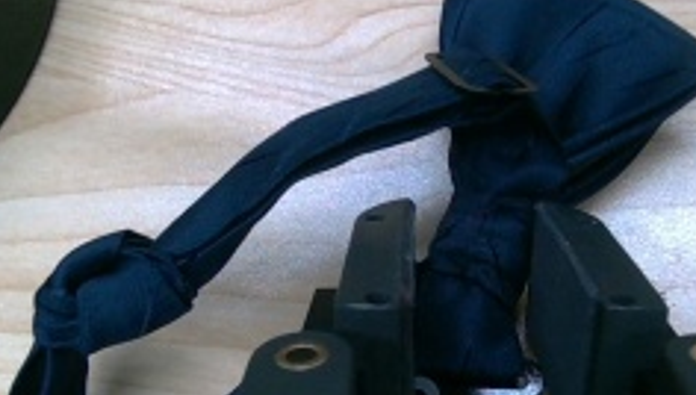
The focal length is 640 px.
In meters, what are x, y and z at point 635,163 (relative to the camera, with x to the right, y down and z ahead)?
(0.053, -0.006, 0.114)

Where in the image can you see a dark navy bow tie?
[564, 42]

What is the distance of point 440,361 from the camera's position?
0.087m

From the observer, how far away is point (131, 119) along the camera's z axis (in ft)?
0.481

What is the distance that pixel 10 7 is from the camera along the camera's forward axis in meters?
0.148

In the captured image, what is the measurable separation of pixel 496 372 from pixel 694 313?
45 millimetres

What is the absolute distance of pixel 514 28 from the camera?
0.359 feet

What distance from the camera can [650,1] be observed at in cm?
13.1

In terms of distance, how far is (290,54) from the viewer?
0.475 feet

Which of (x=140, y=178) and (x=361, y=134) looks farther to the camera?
(x=140, y=178)

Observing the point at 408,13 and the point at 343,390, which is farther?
the point at 408,13

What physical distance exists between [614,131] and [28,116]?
126 mm

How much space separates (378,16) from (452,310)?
0.257ft

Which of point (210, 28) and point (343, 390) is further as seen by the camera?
point (210, 28)

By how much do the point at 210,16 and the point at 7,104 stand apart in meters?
0.049

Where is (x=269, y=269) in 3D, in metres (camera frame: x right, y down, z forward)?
(-0.015, 0.014, 0.126)

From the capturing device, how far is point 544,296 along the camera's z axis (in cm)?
8.6

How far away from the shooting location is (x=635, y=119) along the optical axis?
0.096 metres
